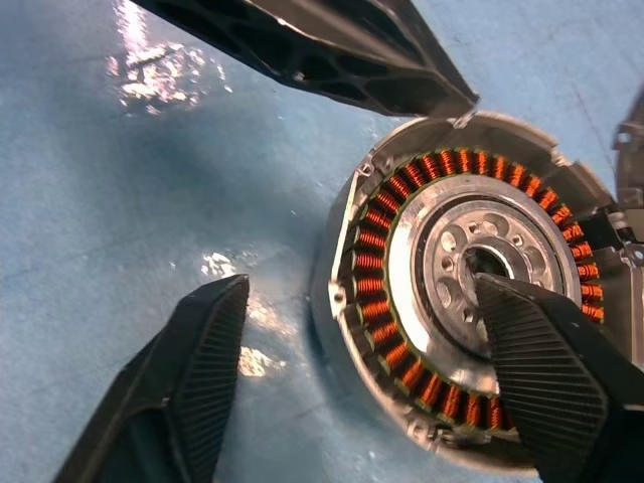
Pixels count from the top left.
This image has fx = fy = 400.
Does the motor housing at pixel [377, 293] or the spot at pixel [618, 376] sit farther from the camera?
The motor housing at pixel [377, 293]

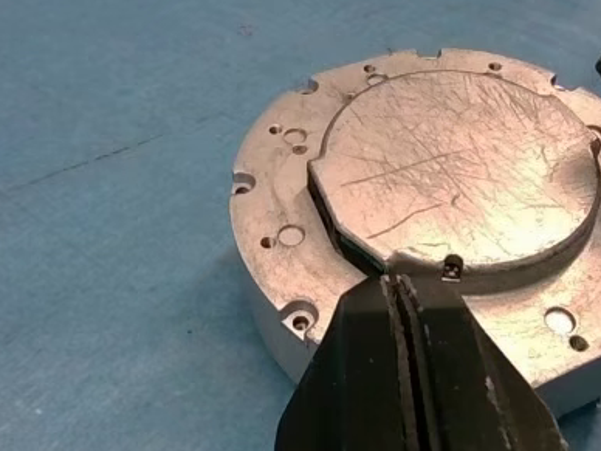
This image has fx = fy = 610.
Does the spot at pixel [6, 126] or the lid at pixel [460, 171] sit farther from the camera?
The spot at pixel [6, 126]

